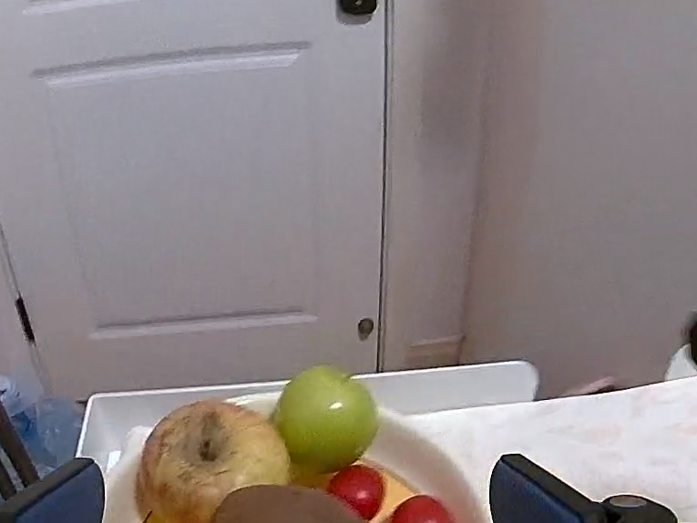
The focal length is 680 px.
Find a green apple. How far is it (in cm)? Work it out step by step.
Pixel: (327, 417)
Edge pixels: (301, 372), (349, 466)
Size in pixels = sqrt((349 - 301)^2 + (466 - 372)^2) = 106 px
True size ≈ 5.4 cm
Depth = focal length * true size / size in pixels = 680 * 5.4 / 106 = 34.6 cm
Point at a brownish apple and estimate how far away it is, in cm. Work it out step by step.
Pixel: (211, 465)
Edge pixels: (142, 512), (269, 420)
Size in pixels = sqrt((269 - 142)^2 + (512 - 420)^2) = 157 px
True size ≈ 7.6 cm
Depth = focal length * true size / size in pixels = 680 * 7.6 / 157 = 32.9 cm
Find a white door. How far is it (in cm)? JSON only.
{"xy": [170, 44], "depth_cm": 108.6}
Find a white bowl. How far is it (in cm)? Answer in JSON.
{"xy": [444, 474], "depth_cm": 34.2}
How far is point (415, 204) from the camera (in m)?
1.31
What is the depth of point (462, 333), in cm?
150.0
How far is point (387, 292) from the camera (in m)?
1.42
